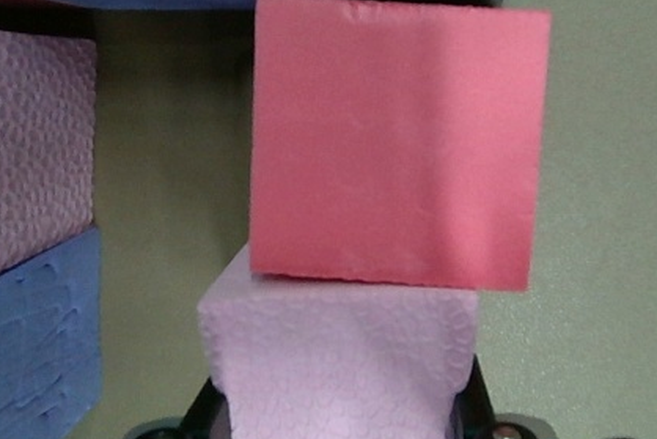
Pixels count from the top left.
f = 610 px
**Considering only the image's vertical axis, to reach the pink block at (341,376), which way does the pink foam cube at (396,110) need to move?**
down

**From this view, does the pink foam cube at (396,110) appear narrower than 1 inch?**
no

